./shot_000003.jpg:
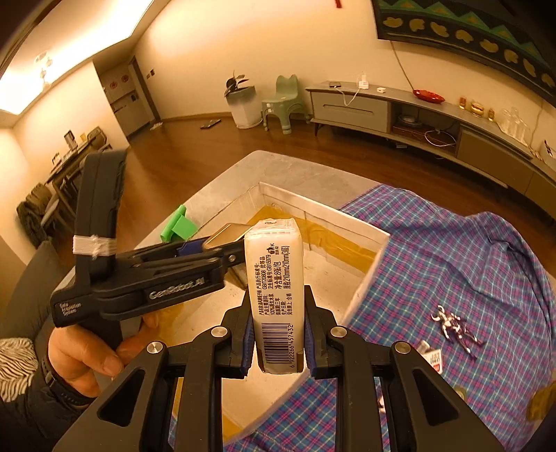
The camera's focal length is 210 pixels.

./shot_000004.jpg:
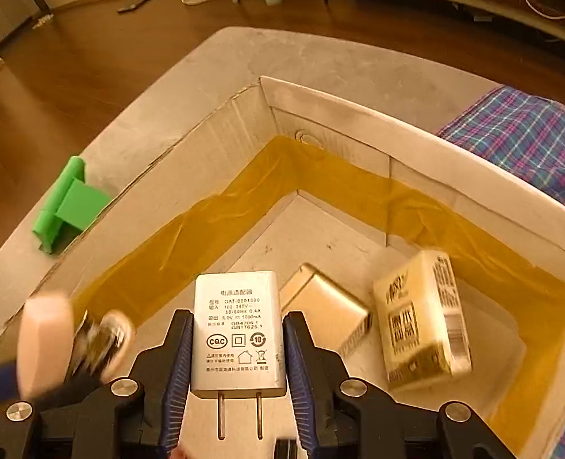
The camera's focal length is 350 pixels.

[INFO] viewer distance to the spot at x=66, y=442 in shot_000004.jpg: 6cm
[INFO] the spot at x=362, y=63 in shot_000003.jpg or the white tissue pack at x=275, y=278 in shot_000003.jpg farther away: the spot at x=362, y=63 in shot_000003.jpg
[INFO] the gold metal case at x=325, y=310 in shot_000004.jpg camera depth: 20cm
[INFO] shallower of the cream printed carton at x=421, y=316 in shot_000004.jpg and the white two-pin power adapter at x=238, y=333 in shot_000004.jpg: the white two-pin power adapter
